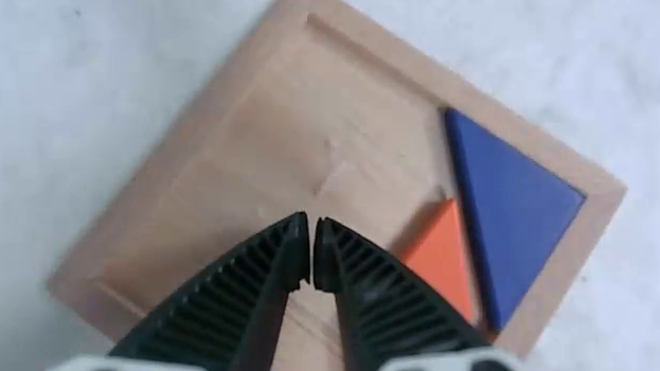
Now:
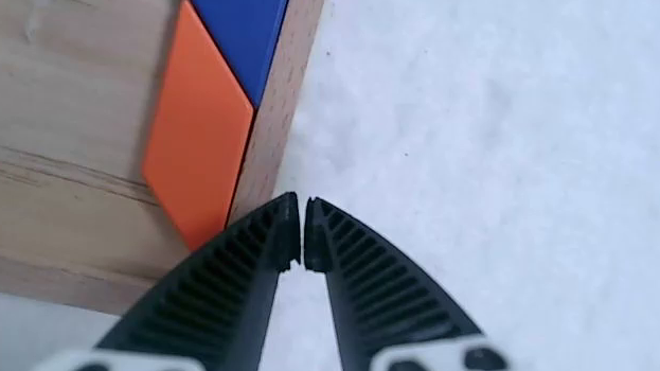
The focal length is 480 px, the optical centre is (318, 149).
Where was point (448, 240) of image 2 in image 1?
out of view
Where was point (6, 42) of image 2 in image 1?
[303, 189]
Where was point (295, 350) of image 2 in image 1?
out of view
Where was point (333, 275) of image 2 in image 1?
on the gripper
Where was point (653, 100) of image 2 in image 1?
out of view
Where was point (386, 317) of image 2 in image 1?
on the gripper
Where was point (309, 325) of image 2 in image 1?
out of view
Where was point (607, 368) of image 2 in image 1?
out of view
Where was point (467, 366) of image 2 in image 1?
on the gripper
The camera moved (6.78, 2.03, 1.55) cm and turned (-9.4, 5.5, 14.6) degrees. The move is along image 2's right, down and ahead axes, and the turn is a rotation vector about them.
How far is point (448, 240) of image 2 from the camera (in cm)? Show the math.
In image 1: out of view, so can't triangulate
Estimated depth: about 14.5 cm
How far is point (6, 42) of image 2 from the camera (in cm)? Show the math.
In image 1: (303, 189)
Lens distortion: small
Corrected for the turn = (303, 189) rotated by (9.4, -5.5, -14.6) degrees = (258, 119)
Shift in x = 258 - 6 = 252 px
Pixels from centre = 258 - 318 = -60 px
Depth = (focal length * move right - pixels from centre * move ahead) / shift = (480 * 6.78 - (-60) * 1.55) / 252 = (3254.4 - (-93)) / 252 = 3347.4 / 252 = 13.3 cm
